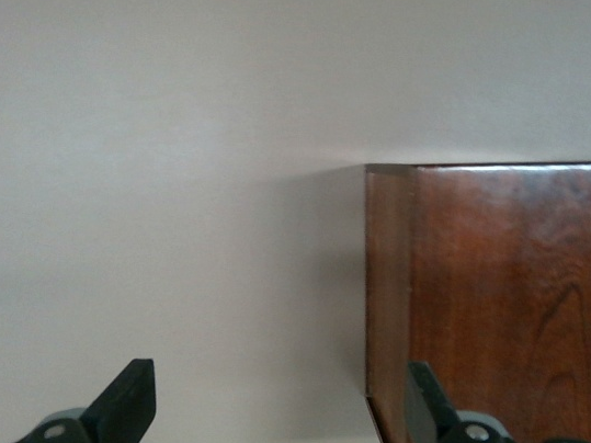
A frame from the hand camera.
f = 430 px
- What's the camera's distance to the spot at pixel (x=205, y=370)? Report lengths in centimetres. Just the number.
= 61.7
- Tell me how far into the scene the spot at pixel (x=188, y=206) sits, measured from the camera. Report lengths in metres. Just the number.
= 0.586
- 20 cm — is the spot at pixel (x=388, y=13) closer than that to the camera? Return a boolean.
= False
